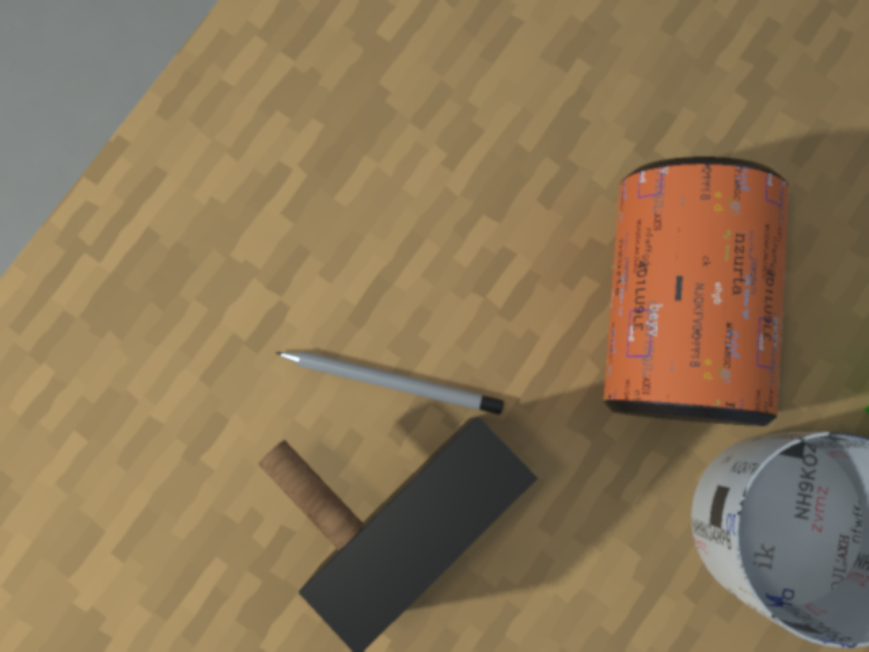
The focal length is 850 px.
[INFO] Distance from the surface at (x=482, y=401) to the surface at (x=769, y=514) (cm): 14.8 cm
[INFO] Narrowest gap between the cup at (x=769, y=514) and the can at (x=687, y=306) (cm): 0.7 cm
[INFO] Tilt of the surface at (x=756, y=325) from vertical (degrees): 64°
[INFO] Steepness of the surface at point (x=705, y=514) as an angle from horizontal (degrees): 88°
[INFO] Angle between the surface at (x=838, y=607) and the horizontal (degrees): 88°
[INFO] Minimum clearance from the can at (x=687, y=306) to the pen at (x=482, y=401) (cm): 4.8 cm
